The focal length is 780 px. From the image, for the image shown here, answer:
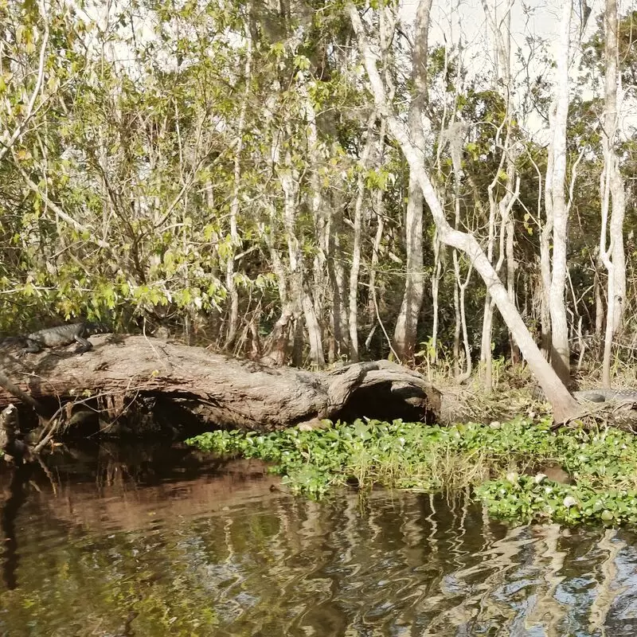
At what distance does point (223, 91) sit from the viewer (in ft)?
41.5

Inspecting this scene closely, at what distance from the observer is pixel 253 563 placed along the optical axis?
580cm

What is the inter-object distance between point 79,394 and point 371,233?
8755mm

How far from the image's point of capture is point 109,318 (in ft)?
45.1

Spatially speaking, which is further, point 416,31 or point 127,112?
point 416,31

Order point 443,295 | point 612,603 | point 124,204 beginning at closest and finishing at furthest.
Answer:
point 612,603
point 124,204
point 443,295

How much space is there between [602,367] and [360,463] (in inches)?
302

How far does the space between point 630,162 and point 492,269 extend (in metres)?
9.69

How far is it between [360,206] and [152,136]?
393 centimetres

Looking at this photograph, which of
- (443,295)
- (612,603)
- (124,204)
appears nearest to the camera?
(612,603)

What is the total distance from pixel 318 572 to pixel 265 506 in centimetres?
222

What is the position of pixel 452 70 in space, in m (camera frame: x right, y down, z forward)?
(2.96, -5.48, 17.25)

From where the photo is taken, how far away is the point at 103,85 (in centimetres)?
1118

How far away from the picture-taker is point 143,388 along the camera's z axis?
11.2 m

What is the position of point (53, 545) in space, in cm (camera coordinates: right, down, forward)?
(-219, 188, 646)

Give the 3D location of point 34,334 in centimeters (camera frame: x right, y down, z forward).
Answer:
(-410, 24, 1129)

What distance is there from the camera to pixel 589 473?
27.7 feet

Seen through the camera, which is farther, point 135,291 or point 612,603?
point 135,291

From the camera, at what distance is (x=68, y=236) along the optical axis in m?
12.5

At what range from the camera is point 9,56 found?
33.3ft

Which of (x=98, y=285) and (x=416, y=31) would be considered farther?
(x=416, y=31)

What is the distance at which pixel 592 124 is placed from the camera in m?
17.3

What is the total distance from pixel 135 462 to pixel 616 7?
11.6 m
